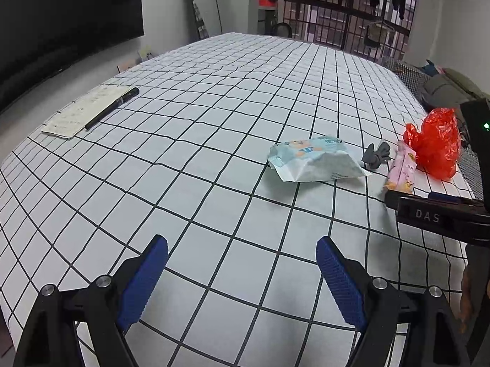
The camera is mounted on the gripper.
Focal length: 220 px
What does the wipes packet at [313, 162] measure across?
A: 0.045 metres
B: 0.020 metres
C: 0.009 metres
A
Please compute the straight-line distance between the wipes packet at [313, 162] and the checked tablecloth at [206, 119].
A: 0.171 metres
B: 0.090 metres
A
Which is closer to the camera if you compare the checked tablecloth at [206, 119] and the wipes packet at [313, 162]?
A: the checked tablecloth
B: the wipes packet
B
